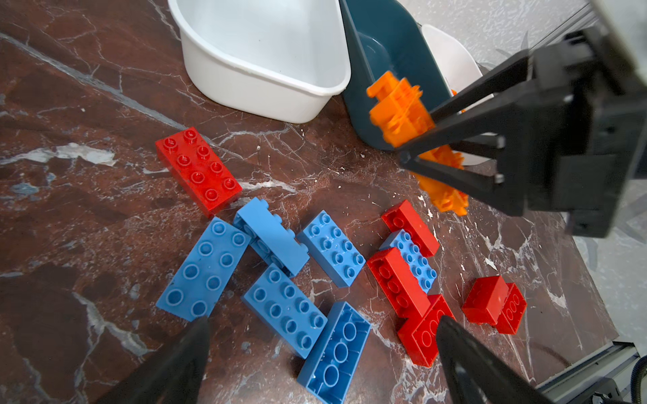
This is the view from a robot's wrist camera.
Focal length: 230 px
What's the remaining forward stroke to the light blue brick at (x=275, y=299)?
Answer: ~61 mm
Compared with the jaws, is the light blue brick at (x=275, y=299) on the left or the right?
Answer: left
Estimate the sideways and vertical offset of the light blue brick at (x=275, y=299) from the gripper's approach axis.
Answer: left 34 mm, then down 52 mm
